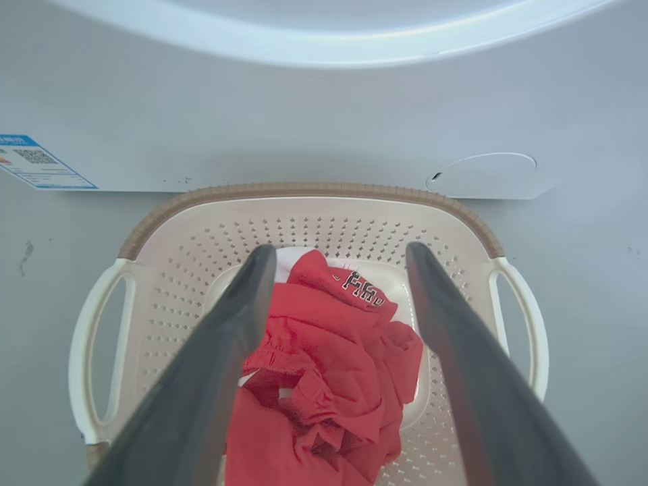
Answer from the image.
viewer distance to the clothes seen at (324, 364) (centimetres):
29.0
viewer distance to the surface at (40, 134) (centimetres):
29.6
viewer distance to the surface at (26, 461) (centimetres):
35.1
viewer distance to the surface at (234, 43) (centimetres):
21.0
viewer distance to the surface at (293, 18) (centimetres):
20.3
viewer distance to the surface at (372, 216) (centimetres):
31.3
